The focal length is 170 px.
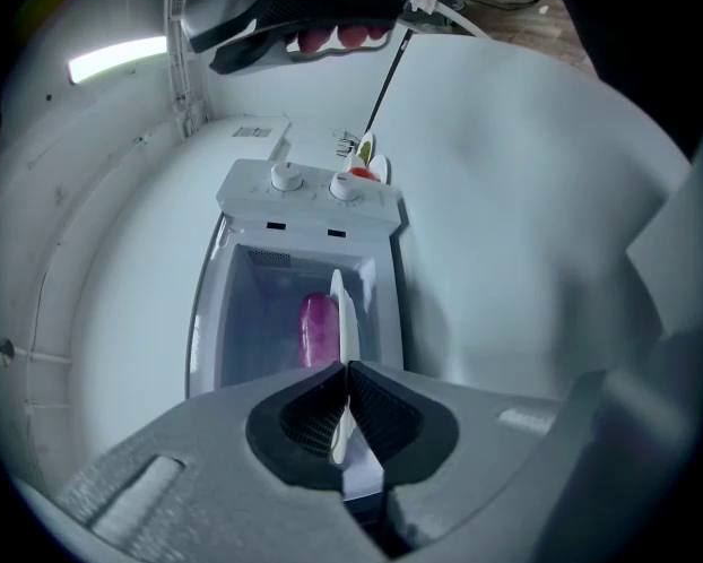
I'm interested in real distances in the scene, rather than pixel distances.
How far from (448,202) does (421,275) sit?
0.305ft

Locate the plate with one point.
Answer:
(341, 321)

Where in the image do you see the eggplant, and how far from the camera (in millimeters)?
(318, 328), 148 millimeters

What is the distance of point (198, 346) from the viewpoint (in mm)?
134

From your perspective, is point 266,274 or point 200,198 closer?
point 266,274

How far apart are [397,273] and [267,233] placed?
19.3cm

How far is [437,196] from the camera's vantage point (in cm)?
18.2

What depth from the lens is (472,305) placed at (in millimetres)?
136

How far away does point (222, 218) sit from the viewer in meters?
0.178

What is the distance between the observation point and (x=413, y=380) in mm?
81

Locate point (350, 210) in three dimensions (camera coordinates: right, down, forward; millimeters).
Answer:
(-1, -91, 210)

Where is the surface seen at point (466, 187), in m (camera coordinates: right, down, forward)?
(0.117, -0.096, 0.142)

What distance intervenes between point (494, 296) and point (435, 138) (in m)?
0.213

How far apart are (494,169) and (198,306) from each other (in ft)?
1.046

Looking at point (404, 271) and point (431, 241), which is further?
point (404, 271)

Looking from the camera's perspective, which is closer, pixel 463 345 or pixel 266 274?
pixel 463 345

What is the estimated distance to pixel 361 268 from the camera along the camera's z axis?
25.4 centimetres

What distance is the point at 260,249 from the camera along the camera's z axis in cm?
19.5

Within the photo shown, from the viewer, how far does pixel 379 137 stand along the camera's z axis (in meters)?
0.350
